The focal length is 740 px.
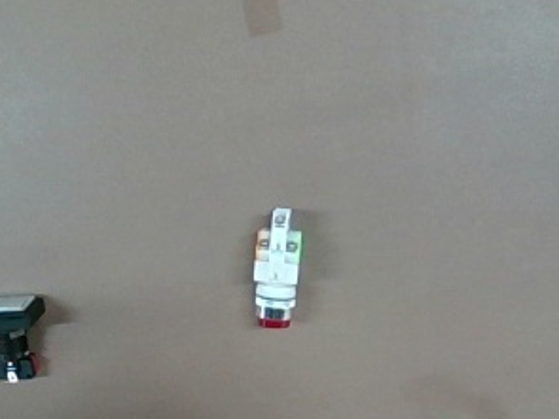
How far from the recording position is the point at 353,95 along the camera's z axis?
52.0 centimetres

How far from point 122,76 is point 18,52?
0.247 ft

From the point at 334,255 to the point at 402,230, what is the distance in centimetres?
5.2

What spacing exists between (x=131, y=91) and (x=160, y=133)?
34mm

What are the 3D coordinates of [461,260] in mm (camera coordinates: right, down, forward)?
(130, 37, 522)

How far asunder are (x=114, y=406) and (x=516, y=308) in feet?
1.013

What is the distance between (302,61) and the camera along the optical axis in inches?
20.50

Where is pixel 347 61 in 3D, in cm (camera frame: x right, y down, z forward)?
(4.7, -9.9, 51.8)

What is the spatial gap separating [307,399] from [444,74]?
251 mm

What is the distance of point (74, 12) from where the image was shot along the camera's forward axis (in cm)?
53.0

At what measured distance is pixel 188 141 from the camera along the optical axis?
53.1 cm

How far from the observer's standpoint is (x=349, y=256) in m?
0.528

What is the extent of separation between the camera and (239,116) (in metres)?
0.527

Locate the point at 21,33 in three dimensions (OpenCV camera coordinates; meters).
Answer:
(-0.179, -0.121, 0.533)

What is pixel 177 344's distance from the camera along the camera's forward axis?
54.3cm

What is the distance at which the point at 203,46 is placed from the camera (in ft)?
1.722

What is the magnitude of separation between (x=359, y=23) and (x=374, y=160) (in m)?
0.092

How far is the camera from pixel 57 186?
21.25 inches
